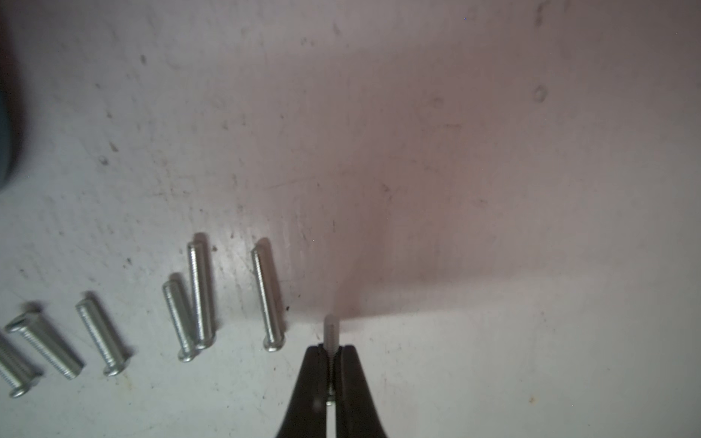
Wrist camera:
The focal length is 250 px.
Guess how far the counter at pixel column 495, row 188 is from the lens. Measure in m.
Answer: 0.100m
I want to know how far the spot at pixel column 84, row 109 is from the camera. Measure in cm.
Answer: 7.6cm
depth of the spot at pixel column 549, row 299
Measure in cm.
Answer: 12.2cm
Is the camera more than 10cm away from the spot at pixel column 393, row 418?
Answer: yes
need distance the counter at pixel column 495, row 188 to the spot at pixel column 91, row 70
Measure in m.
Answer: 0.140m
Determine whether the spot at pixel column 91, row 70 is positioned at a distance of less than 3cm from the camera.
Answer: no
